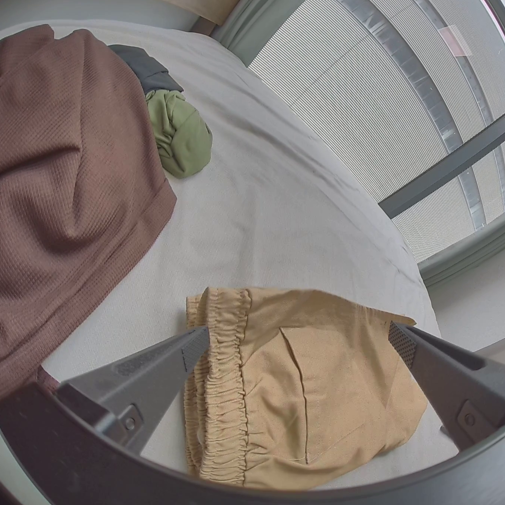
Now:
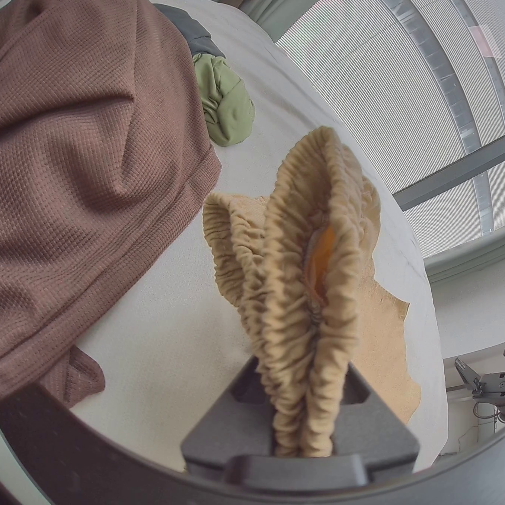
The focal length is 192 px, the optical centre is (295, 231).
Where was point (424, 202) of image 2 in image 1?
[410, 207]
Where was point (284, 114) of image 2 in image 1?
[250, 137]
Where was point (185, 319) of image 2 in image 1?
[139, 349]
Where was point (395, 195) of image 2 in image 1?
[382, 203]
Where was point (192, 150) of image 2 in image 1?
[146, 186]
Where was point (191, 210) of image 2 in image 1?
[143, 245]
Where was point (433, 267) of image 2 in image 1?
[429, 270]
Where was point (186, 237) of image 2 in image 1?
[139, 271]
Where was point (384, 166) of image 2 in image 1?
[367, 176]
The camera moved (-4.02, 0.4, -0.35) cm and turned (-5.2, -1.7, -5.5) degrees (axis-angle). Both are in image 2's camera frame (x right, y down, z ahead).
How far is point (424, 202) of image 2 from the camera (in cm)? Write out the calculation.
Match in image 1: (410, 207)
Lens distortion: too large to triangulate
Depth ≈ 130.1 cm
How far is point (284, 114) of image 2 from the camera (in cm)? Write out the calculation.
Match in image 1: (250, 137)
Lens distortion: too large to triangulate
Depth ≈ 35.8 cm
